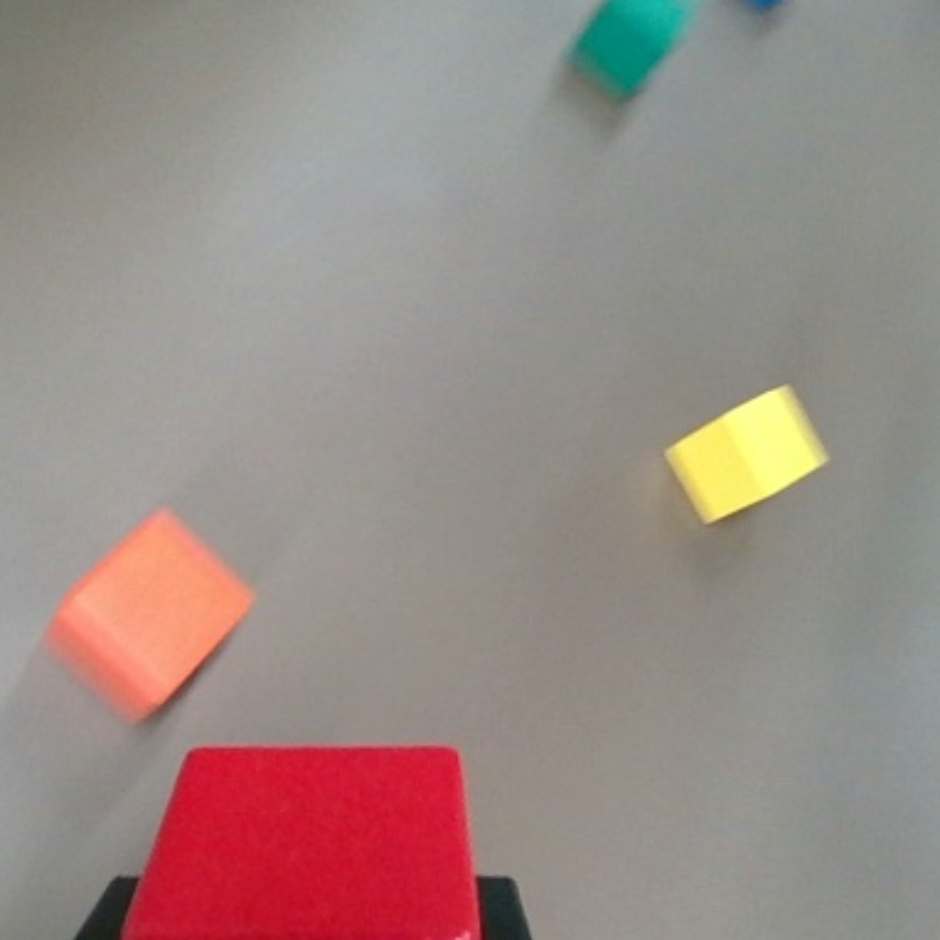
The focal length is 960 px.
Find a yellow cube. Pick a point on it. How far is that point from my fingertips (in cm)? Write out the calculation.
Where the fingertips would meet: at (309, 927), depth ≈ 16.4 cm
Yellow cube: at (759, 446), depth ≈ 51.3 cm
Ahead = object depth - fingertip depth = 51.3 - 16.4 = 34.9 cm
Right of the fingertips ≈ 22.0 cm
Down from the fingertips ≈ -12.7 cm
Total distance = sqrt(ahead^2 + right^2 + down^2) = sqrt(34.9^2 + 22.0^2 + (-12.7)^2) = 43.2 cm
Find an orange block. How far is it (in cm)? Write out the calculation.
Location: (151, 611)
Edges: (86, 678), (211, 552)
Size in the image = sqrt((211 - 86)^2 + (678 - 552)^2) = 177 px
True size ≈ 6.5 cm
Distance from the camera = focal length * true size / size in the image = 960 * 6.5 / 177 = 35.3 cm
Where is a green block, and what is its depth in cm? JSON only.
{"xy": [648, 13], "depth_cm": 57.4}
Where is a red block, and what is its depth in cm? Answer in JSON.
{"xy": [303, 931], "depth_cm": 13.0}
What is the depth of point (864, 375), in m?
0.642
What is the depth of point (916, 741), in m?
0.557
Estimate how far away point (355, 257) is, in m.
0.484
